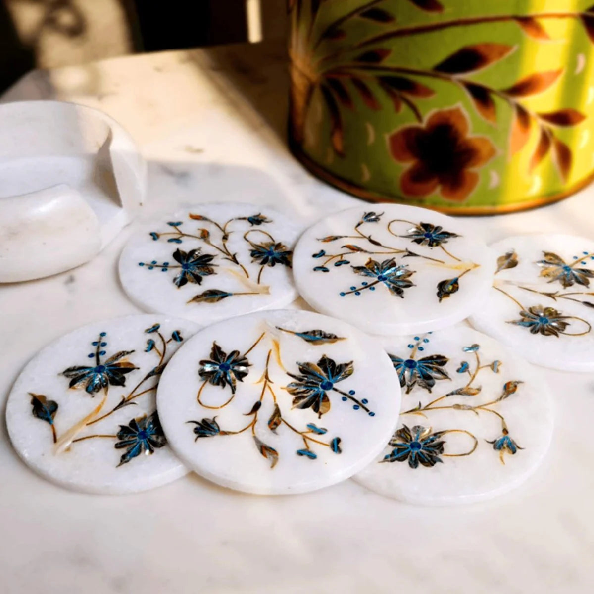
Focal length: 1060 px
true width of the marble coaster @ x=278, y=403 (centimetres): 9.9
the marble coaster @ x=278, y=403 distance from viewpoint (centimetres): 43.4
